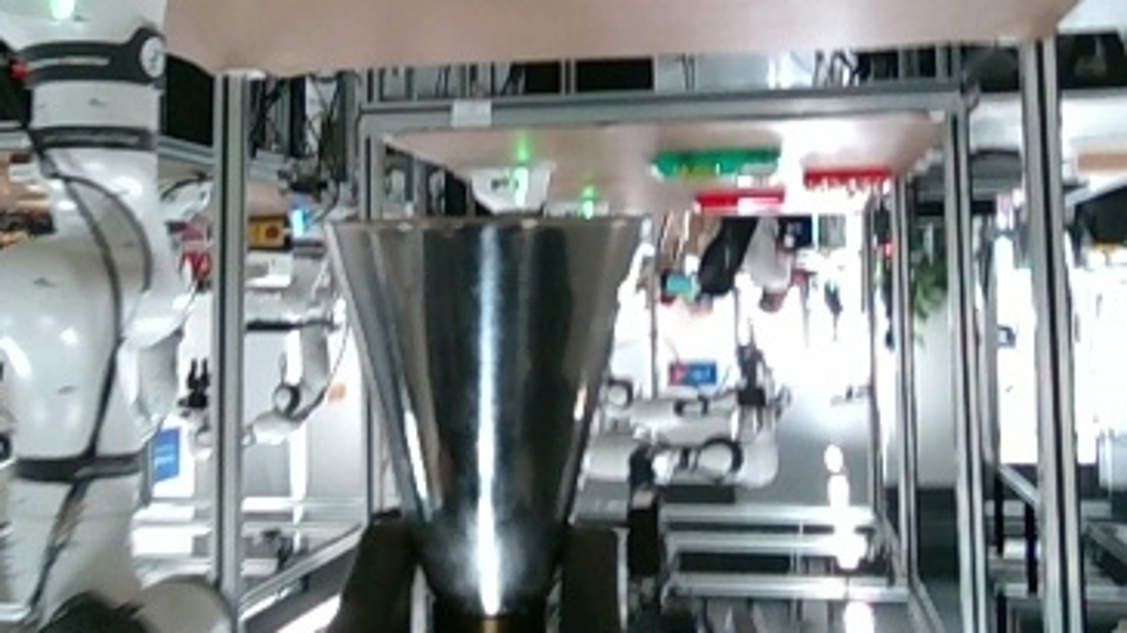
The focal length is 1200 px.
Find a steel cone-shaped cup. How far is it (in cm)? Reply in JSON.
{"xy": [480, 316], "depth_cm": 13.6}
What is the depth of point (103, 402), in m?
1.050
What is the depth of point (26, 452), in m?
1.052
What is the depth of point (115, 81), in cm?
109.7
